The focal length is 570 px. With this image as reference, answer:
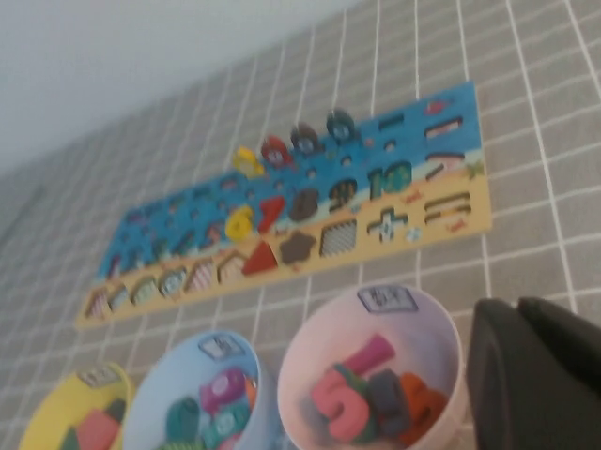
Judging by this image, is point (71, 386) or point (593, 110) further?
point (71, 386)

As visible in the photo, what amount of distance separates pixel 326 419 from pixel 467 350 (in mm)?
99

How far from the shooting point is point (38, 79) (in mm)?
937

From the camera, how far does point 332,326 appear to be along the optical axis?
1.273ft

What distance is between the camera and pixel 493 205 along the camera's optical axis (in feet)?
1.35

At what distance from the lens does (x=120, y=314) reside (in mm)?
600

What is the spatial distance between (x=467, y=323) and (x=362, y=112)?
280 millimetres

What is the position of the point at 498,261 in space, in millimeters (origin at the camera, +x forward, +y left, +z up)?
(382, -137, -20)

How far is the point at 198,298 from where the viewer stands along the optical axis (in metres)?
0.54

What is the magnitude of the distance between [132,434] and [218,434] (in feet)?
0.21

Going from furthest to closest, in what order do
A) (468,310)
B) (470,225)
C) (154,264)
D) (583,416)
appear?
(154,264) > (470,225) > (468,310) > (583,416)

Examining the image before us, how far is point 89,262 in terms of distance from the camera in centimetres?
71.7

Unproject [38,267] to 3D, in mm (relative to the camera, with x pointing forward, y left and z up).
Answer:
(796, 355, -51)

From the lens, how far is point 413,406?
1.103 ft

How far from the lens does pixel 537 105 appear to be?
0.45 m

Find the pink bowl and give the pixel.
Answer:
[377,374]

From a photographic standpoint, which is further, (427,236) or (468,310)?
(427,236)

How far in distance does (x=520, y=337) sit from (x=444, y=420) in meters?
0.22
